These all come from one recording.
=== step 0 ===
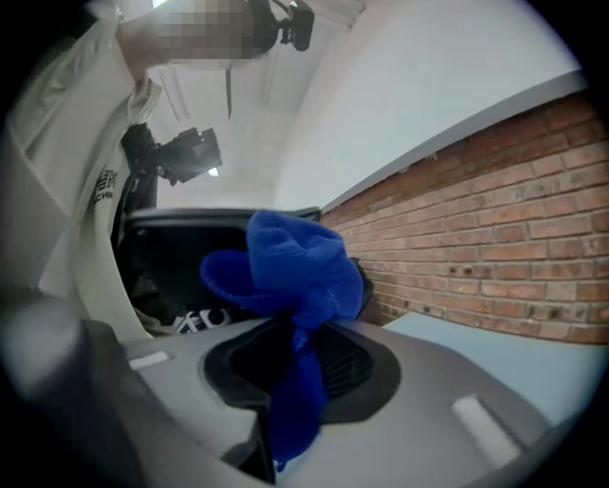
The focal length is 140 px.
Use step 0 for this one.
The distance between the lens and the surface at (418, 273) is 0.5 m.
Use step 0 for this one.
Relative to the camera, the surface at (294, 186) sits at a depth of 1.8 m.
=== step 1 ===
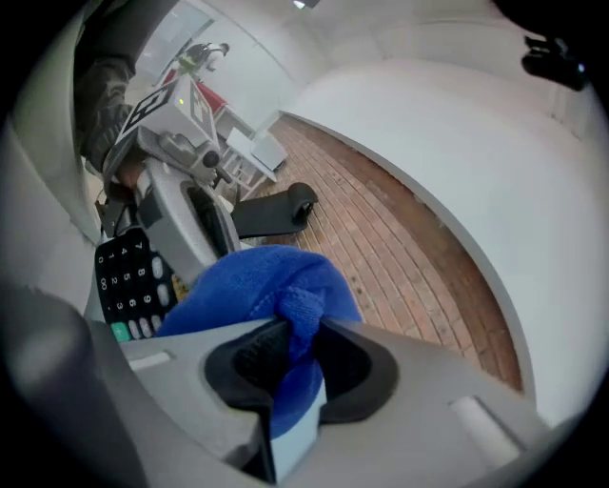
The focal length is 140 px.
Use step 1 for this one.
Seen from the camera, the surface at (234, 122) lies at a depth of 2.1 m.
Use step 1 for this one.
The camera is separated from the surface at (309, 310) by 0.1 m.
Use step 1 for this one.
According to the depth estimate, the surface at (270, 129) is 2.4 m from the camera.
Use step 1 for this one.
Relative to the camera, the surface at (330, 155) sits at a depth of 1.0 m.
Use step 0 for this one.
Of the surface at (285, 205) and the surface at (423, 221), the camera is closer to the surface at (423, 221).
